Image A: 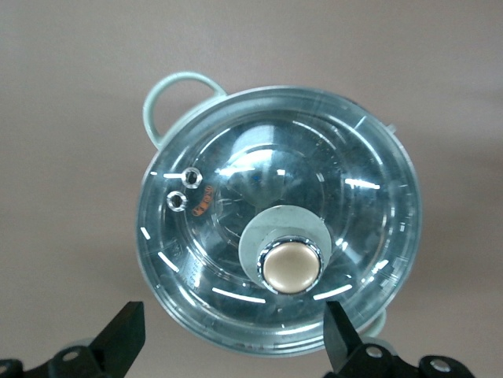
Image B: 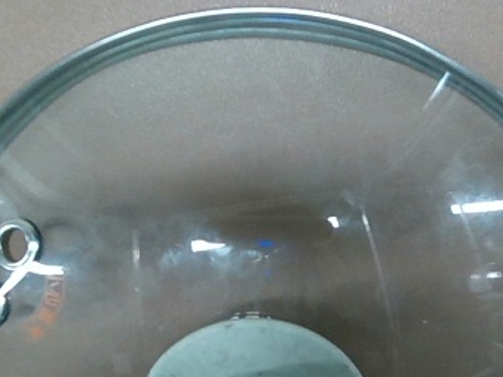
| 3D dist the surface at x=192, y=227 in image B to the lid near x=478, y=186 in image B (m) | 0.093 |
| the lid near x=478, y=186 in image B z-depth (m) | 0.181 |
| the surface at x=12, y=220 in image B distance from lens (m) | 0.191 |
